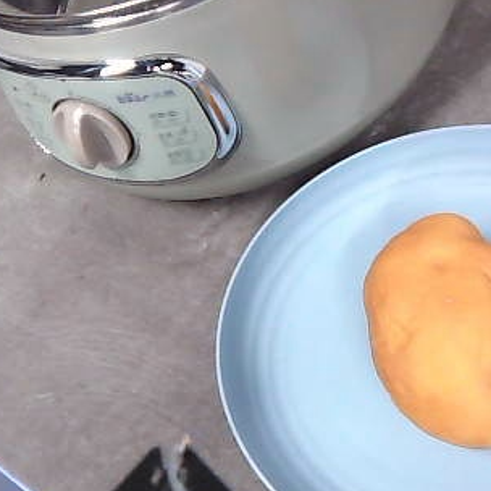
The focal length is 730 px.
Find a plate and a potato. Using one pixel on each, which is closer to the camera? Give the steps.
Plate: at (322, 375), depth ≈ 33.0 cm
Potato: at (456, 328), depth ≈ 26.0 cm
Depths: 26.0 < 33.0
Closer: potato
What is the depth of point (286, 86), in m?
0.312
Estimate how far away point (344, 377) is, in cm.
32.6
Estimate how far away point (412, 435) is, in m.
0.305
